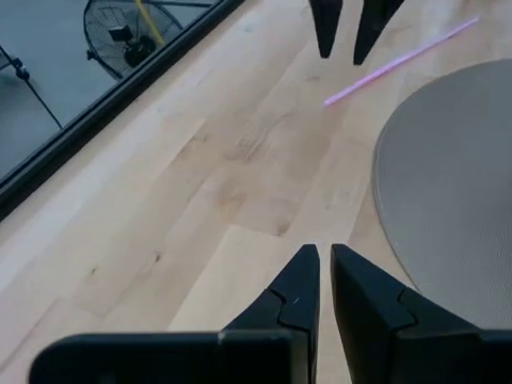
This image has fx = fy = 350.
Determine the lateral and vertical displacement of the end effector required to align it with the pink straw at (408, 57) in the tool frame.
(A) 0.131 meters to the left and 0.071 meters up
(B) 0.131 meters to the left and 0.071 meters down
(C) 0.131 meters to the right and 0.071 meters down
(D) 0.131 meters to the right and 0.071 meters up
(D) 0.131 meters to the right and 0.071 meters up
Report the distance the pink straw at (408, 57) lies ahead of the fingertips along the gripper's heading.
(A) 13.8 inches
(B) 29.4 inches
(A) 13.8 inches
